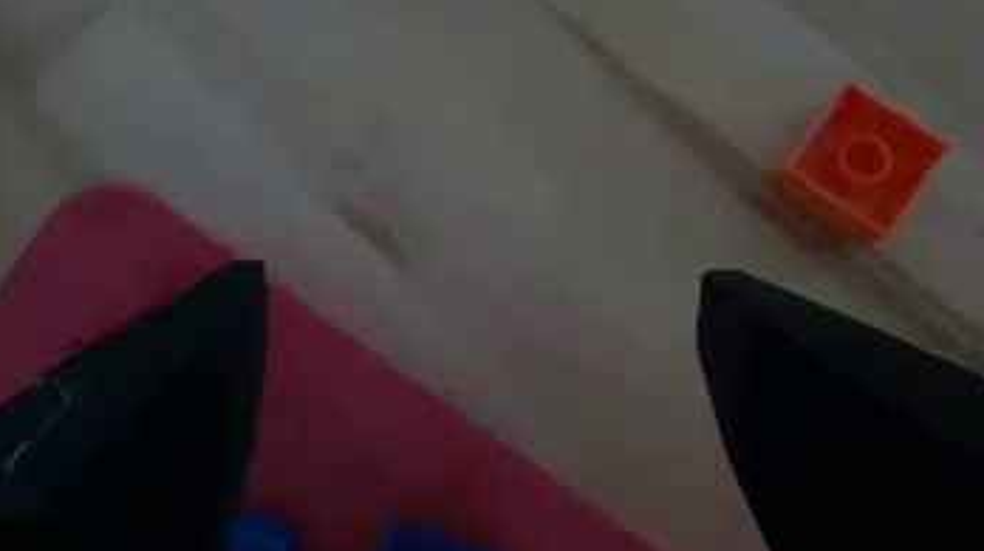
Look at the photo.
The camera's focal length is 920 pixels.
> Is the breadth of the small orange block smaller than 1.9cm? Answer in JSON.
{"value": false}
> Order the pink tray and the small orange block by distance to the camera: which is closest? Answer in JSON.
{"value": "pink tray"}
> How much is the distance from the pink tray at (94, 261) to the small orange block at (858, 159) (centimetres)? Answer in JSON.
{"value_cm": 19.9}
